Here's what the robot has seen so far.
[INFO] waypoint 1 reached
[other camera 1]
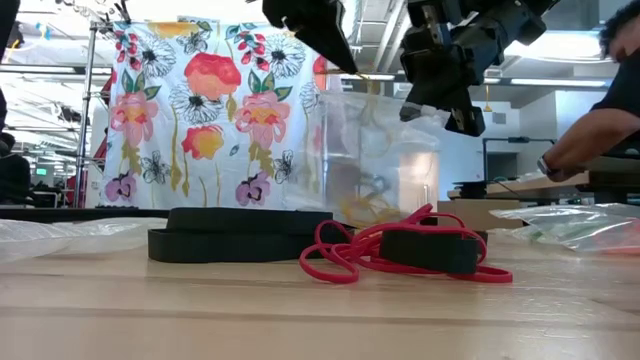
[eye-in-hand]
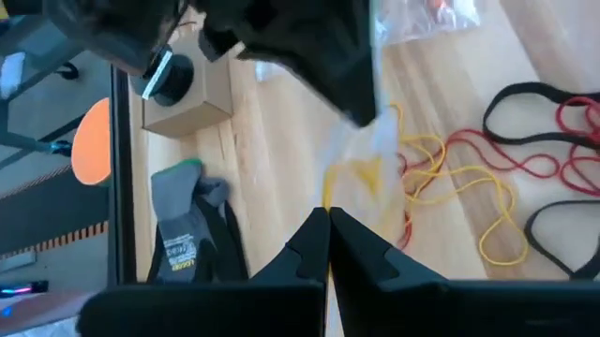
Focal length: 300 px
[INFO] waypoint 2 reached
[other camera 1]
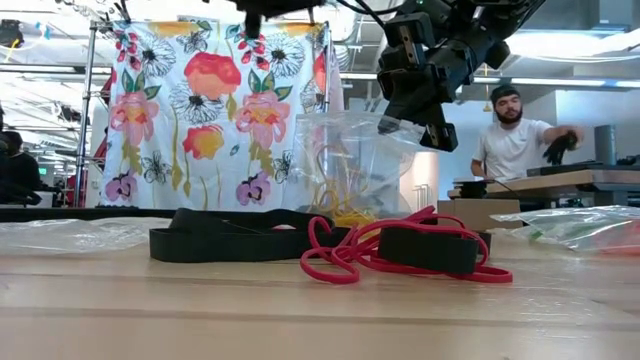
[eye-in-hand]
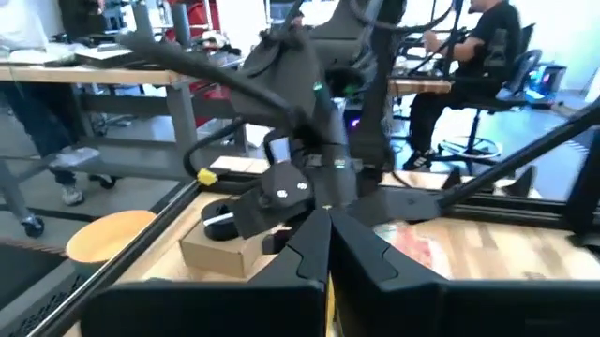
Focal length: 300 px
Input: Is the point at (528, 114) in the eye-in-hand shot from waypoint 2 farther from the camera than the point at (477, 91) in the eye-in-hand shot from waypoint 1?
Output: yes
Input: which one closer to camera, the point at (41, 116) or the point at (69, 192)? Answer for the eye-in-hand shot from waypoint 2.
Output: the point at (41, 116)
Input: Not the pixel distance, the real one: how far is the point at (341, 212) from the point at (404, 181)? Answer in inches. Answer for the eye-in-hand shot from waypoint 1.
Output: 8.0 inches
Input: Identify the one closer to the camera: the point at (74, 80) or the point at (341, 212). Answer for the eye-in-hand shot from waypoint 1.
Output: the point at (341, 212)
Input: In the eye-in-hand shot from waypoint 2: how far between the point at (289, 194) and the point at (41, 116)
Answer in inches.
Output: 89.5 inches
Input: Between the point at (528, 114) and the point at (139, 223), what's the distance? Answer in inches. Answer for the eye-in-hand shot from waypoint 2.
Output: 166.8 inches
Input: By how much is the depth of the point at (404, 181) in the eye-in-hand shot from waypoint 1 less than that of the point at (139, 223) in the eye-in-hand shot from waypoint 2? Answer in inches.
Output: 14.4 inches
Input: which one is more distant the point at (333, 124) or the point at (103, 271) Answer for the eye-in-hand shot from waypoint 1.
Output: the point at (103, 271)
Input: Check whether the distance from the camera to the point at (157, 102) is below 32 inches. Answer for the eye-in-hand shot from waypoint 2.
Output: no
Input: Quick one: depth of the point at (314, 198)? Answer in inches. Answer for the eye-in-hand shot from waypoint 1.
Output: 12.6 inches
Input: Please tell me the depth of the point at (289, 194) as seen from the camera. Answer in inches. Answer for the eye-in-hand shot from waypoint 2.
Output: 8.6 inches
